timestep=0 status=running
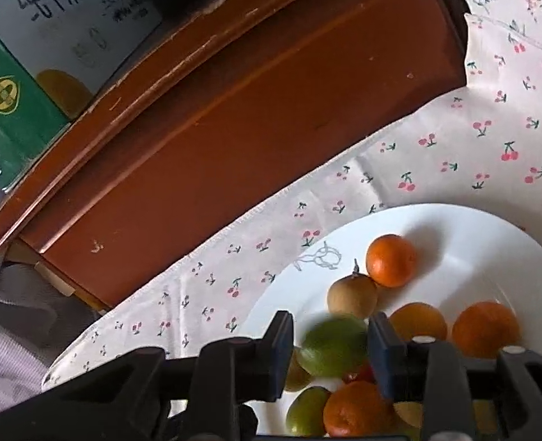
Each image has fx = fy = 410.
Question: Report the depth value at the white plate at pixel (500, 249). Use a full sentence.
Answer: From the viewpoint of this photo, the white plate at pixel (500, 249) is 19.3cm away.

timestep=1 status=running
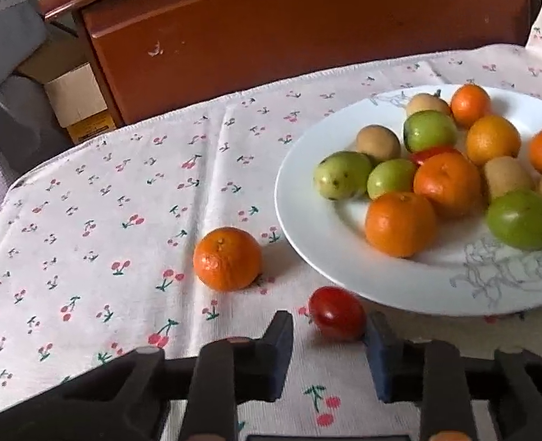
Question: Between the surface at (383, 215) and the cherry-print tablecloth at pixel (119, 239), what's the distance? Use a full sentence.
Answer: Between the surface at (383, 215) and the cherry-print tablecloth at pixel (119, 239), the distance is 17.6cm.

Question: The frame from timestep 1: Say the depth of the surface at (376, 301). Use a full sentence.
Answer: Along the camera's viewing axis, the surface at (376, 301) is 16.0cm out.

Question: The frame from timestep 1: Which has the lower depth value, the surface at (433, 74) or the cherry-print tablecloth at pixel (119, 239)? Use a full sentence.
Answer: Between the surface at (433, 74) and the cherry-print tablecloth at pixel (119, 239), the one that comes first in depth is the cherry-print tablecloth at pixel (119, 239).

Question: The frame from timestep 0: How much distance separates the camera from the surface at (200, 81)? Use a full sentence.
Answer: In camera coordinates, the surface at (200, 81) has a depth of 29.0cm.

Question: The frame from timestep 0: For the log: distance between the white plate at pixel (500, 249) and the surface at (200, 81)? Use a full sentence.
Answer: The distance separating the white plate at pixel (500, 249) and the surface at (200, 81) is roughly 22.8cm.

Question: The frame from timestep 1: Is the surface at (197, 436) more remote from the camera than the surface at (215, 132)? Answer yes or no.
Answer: no

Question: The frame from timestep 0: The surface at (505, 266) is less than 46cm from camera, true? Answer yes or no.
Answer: yes

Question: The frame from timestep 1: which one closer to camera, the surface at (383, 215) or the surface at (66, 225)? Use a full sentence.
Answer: Looking at the surface at (383, 215) and the surface at (66, 225), the camera sits closer to the surface at (383, 215).

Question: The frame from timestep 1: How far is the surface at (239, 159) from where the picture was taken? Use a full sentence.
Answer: Seen from the camera, the surface at (239, 159) lies at a depth of 29.7cm.

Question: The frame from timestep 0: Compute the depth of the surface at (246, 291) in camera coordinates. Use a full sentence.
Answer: Along the camera's viewing axis, the surface at (246, 291) is 31.2cm out.

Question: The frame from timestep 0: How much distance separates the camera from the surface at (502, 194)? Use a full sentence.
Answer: The distance between the lens and the surface at (502, 194) is 22.8cm.

